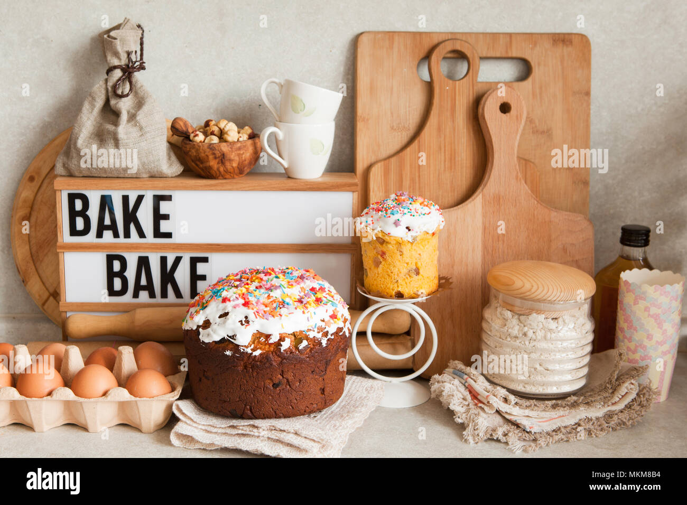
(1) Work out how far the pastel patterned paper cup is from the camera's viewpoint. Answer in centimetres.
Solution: 98.6 cm from the camera.
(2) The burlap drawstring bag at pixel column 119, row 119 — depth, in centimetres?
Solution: Around 103.3 cm.
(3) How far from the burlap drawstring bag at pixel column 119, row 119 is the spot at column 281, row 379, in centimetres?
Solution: Straight line: 32.8 cm.
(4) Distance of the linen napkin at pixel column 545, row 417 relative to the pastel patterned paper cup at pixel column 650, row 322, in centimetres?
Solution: About 14.9 cm.
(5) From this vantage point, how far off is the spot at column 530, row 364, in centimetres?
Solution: Its depth is about 96.3 cm.
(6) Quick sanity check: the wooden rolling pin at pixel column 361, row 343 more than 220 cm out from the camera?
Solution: No
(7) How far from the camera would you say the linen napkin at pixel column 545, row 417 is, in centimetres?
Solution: 93.7 cm, roughly.
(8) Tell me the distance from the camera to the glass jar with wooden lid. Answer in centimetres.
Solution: Maybe 95.9 cm.
